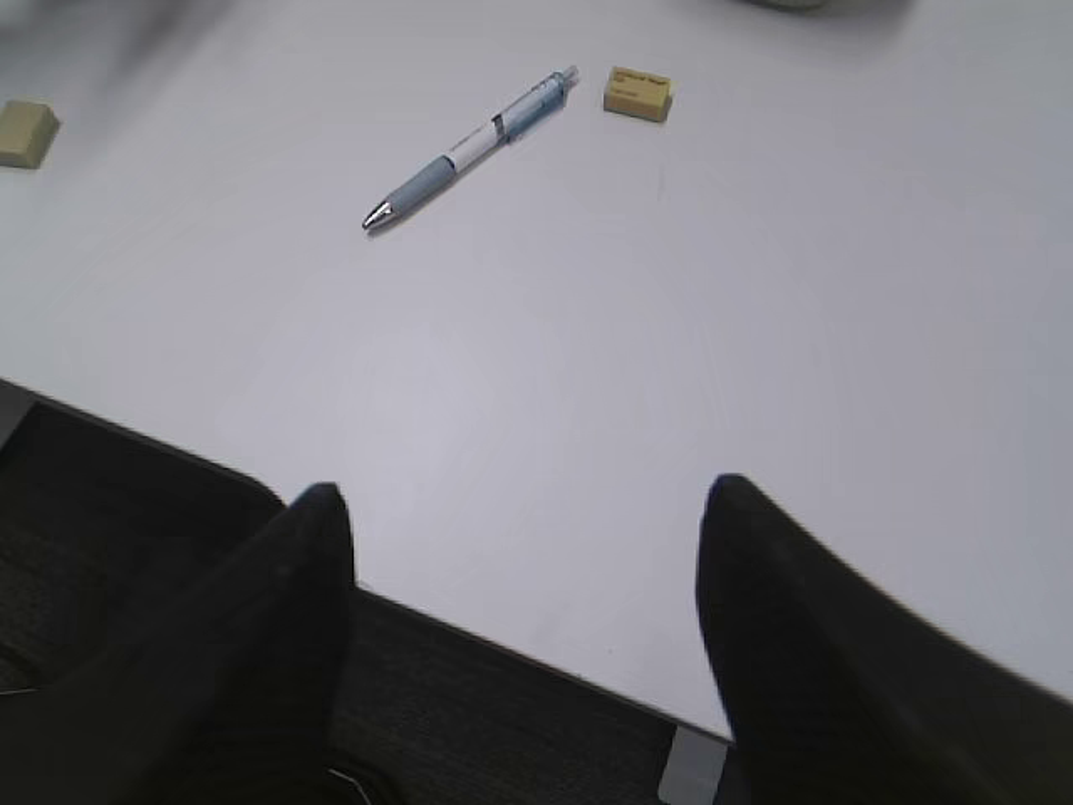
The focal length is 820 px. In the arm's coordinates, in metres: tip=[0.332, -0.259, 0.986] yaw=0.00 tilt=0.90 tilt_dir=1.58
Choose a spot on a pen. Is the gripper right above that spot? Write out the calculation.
Pen: at (545, 96)
Where the gripper would land: (530, 767)
Offset right in the picture ≈ 0.012 m
Offset up in the picture ≈ 0.289 m
Picture right, in the arm's axes = (cos(yaw), sin(yaw)) = (cos(0.00), sin(0.00)) = (1.000, 0.000)
Picture up, in the arm's axes = (-sin(yaw), cos(yaw)) = (0.000, 1.000)
Move = offset right × picture right + offset up × picture up = 0.012 × (1.000, 0.000) + 0.289 × (0.000, 1.000) = (0.012, 0.289) m
New position = tip + move = (0.332, -0.259) + (0.012, 0.289) = (0.344, 0.030) m
Distance to move = √(0.012² + 0.289²) = 0.289 m
Lined up (within 0.02 m)? 0.289 ≥ 0.02, so no
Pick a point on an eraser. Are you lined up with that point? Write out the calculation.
Eraser: at (27, 124)
Where the gripper would land: (530, 767)
Offset right in the picture ≈ -0.240 m
Offset up in the picture ≈ 0.263 m
Picture right, in the arm's axes = (cos(yaw), sin(yaw)) = (cos(0.00), sin(0.00)) = (1.000, 0.000)
Picture up, in the arm's axes = (-sin(yaw), cos(yaw)) = (0.000, 1.000)
Move = offset right × picture right + offset up × picture up = -0.240 × (1.000, 0.000) + 0.263 × (0.000, 1.000) = (-0.240, 0.263) m
New position = tip + move = (0.332, -0.259) + (-0.240, 0.263) = (0.092, 0.004) m
Distance to move = √((-0.240)² + 0.263²) = 0.356 m
Lined up (within 0.02 m)? 0.356 ≥ 0.02, so no
